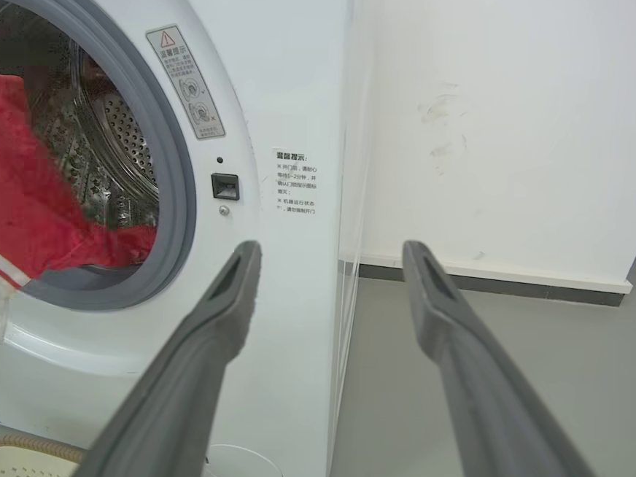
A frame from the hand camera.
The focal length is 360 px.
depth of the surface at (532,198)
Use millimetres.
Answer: Roughly 822 mm
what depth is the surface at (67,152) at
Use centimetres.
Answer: Roughly 67.3 cm
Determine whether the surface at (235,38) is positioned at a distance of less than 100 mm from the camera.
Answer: No
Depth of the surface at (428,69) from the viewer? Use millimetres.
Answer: Roughly 752 mm
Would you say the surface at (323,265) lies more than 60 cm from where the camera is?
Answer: No
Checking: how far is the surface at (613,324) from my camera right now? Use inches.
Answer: Roughly 32.8 in
